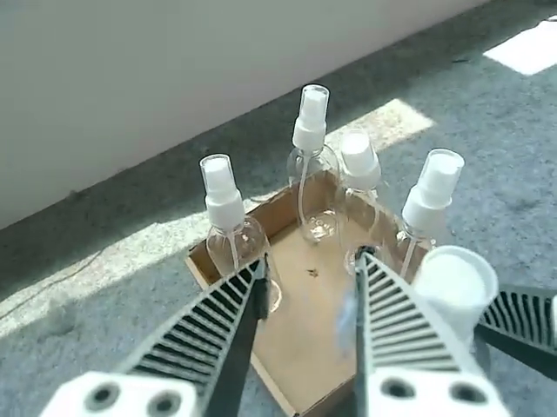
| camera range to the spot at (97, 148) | 44.6 cm |
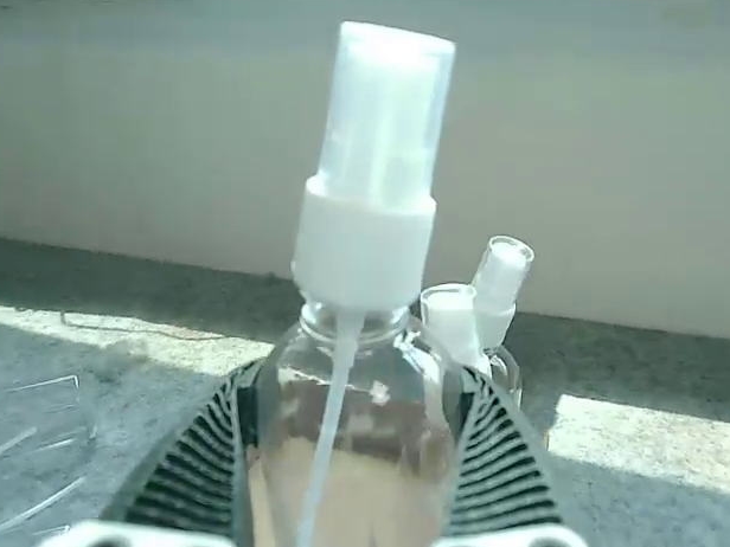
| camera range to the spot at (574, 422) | 32.5 cm |
